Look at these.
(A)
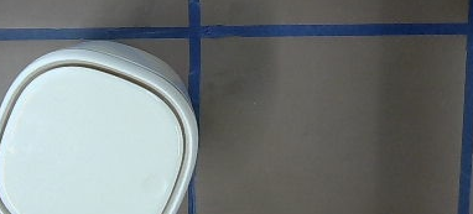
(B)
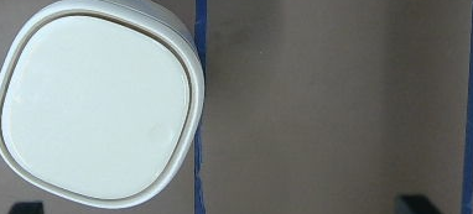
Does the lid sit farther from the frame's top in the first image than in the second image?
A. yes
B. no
A
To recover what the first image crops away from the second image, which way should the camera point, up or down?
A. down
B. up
A
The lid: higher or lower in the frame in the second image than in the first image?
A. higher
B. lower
A
